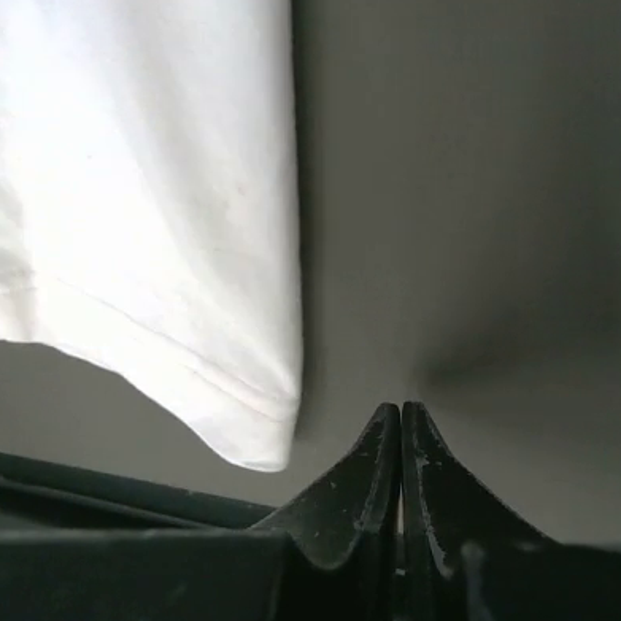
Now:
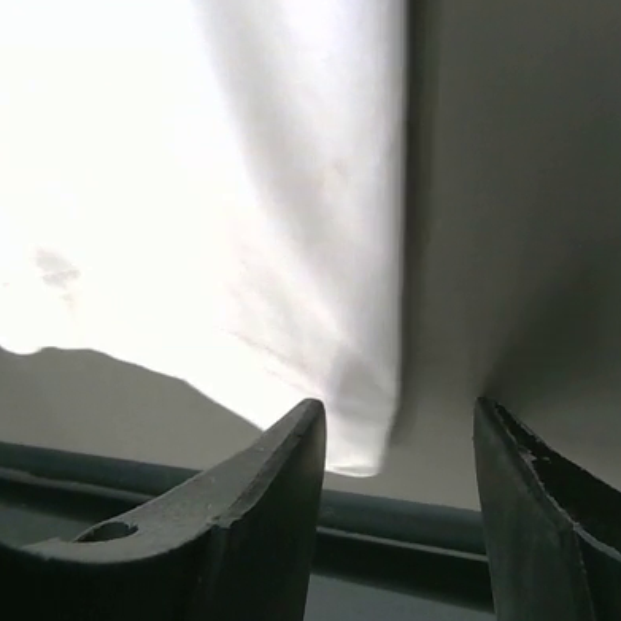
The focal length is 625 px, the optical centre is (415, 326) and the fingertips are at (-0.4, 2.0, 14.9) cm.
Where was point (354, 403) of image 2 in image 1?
[262, 402]
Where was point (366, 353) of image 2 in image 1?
[269, 357]
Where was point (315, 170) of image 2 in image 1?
[222, 191]
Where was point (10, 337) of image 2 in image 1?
out of view
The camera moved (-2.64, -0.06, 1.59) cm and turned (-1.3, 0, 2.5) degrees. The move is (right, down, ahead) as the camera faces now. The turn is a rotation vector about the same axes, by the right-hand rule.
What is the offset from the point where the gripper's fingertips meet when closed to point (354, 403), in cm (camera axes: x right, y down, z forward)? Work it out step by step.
In image 1: (262, 402)
Lens distortion: small
With the camera's turn undone = (262, 402) rotated by (1.3, 0, -2.5) degrees = (266, 394)
Disparity in x = 266 − 354 = -88 px
Pixels from centre = 266 − 415 = -149 px
Depth = (focal length × move right − pixels from centre × move ahead) / disparity = (625 × (-2.64) − (-149) × 1.59) / (-88) = (-1650 − (-236.91)) / (-88) = -1413.09 / (-88) = 16.1 cm
Right of the camera = (x − centre x) × depth / focal length = (354 − 415) × 16.1 / 625 = -1.6 cm
Down from the camera = (y − centre y) × depth / focal length = (403 − 326) × 16.1 / 625 = 2.0 cm
From the fingertips = (right, down, depth) − fingertips = (-1.6, 2.0, 16.1) − (-0.4, 2.0, 14.9) = (-1.2, 0.0, 1.2) cm
Between the fingers? maybe
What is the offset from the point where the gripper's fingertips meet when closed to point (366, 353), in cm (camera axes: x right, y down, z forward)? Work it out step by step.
In image 1: (269, 357)
Lens distortion: small
With the camera's turn undone = (269, 357) rotated by (1.3, 0, -2.5) degrees = (270, 349)
Disparity in x = 270 − 366 = -96 px
Pixels from centre = 270 − 415 = -145 px
Depth = (focal length × move right − pixels from centre × move ahead) / disparity = (625 × (-2.64) − (-145) × 1.59) / (-96) = (-1650 − (-230.55)) / (-96) = -1419.45 / (-96) = 14.8 cm
Right of the camera = (x − centre x) × depth / focal length = (366 − 415) × 14.8 / 625 = -1.2 cm
Down from the camera = (y − centre y) × depth / focal length = (353 − 326) × 14.8 / 625 = 0.6 cm
From the fingertips = (right, down, depth) − fingertips = (-1.2, 0.6, 14.8) − (-0.4, 2.0, 14.9) = (-0.8, -1.4, -0.1) cm
Between the fingers? maybe
